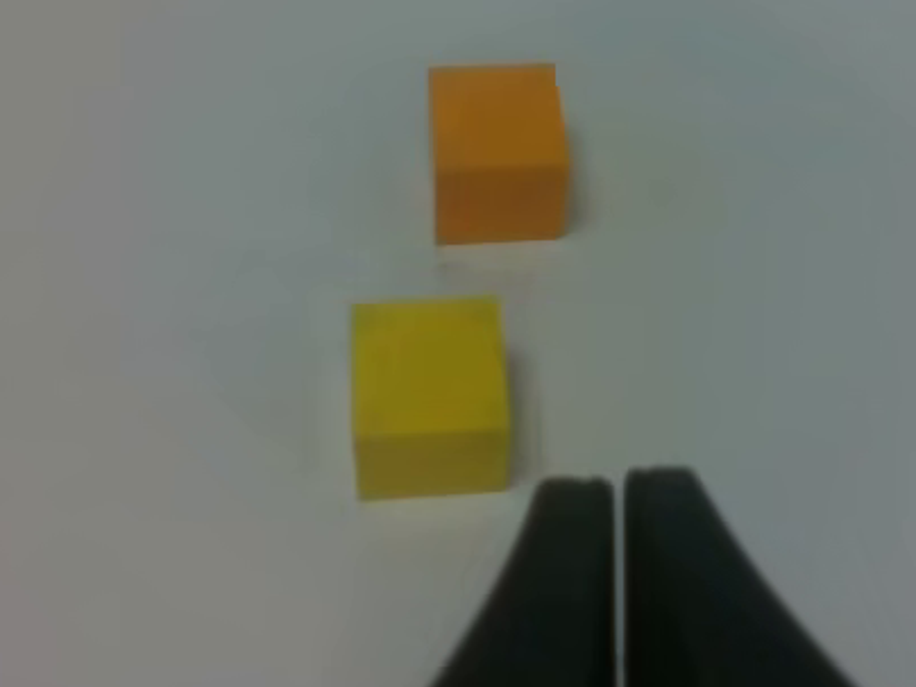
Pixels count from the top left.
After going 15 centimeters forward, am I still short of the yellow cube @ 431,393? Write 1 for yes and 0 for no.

1

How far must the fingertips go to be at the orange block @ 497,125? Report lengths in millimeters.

I estimate 301 millimeters.

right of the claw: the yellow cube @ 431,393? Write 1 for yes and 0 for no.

0

